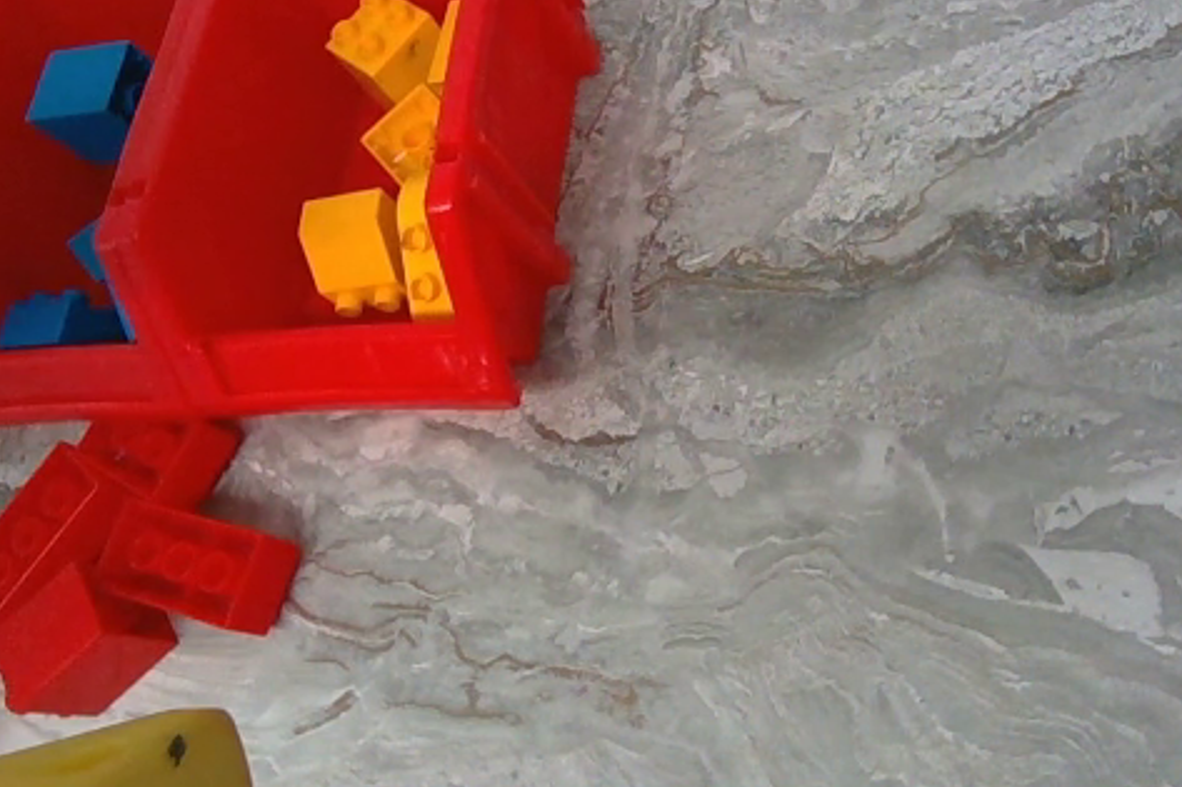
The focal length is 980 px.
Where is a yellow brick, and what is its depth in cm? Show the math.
Position in the image: (383, 43)
Opposite edges: (357, 12), (424, 79)
Size in pixels = sqrt((424 - 357)^2 + (79 - 12)^2) = 95 px
Real size: about 3.5 cm
Distance from the camera = focal length * real size / size in pixels = 980 * 3.5 / 95 = 36.1 cm
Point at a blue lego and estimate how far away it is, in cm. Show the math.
Position in the image: (91, 86)
Opposite edges: (69, 146), (106, 42)
Size in pixels = sqrt((106 - 69)^2 + (146 - 42)^2) = 110 px
Real size: about 4.2 cm
Distance from the camera = focal length * real size / size in pixels = 980 * 4.2 / 110 = 37.4 cm
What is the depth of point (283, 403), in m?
0.317
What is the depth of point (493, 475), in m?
0.322
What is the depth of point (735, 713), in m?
0.270
